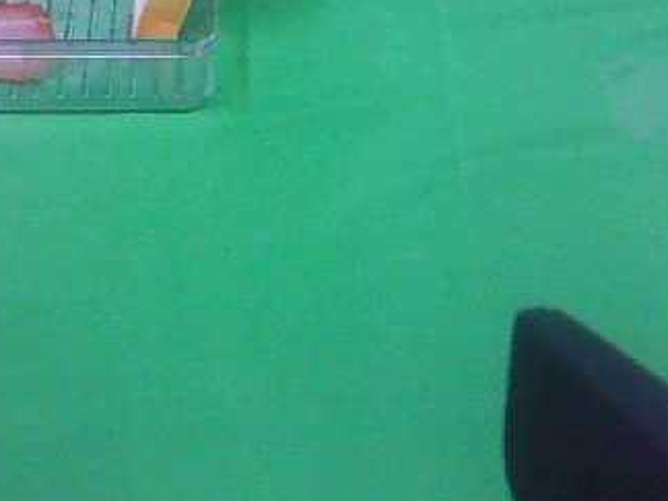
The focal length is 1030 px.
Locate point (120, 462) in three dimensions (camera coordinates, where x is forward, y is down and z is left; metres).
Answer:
(0.367, 0.074, 0.075)

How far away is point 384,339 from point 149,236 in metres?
0.102

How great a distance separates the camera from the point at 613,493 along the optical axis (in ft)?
0.336

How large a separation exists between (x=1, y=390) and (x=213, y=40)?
16.9cm

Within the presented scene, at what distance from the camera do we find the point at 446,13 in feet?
1.657

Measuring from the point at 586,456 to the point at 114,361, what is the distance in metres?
0.300

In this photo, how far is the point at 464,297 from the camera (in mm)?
417

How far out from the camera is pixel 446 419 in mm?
388

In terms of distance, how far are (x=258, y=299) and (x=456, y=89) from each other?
0.144 meters

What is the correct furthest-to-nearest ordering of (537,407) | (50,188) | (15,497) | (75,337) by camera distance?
1. (50,188)
2. (75,337)
3. (15,497)
4. (537,407)

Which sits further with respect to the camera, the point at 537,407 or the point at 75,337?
the point at 75,337

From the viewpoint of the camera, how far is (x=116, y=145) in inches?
17.39

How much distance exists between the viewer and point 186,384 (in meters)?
0.385

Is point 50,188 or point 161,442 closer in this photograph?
point 161,442

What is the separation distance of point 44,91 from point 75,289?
102 mm

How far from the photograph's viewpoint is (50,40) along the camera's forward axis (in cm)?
43.0

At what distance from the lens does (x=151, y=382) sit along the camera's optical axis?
384mm

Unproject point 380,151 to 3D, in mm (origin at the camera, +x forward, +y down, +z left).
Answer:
(454, -43, -20)

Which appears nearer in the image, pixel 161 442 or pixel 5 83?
pixel 161 442

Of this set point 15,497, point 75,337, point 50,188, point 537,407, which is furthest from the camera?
point 50,188

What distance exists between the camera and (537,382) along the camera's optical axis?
0.116m

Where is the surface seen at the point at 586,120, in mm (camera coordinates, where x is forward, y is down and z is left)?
(474, -59, -111)

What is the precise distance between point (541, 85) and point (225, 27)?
0.489ft
